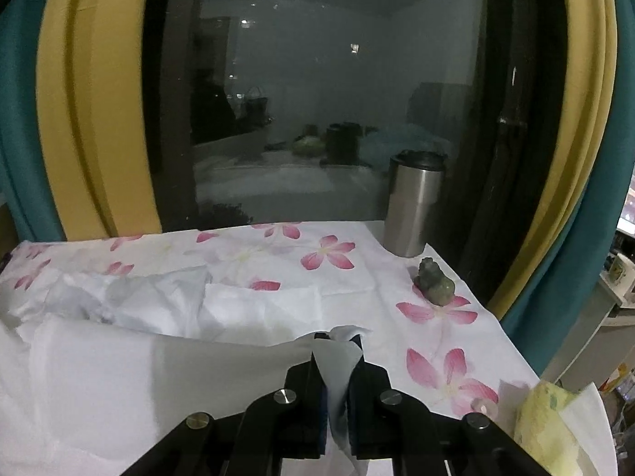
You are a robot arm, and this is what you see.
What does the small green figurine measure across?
The span of the small green figurine from edge to edge is 3.9cm.
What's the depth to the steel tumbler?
Along the camera's viewing axis, the steel tumbler is 38.5cm out.
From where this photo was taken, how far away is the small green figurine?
The small green figurine lies at roughly 33.8cm from the camera.
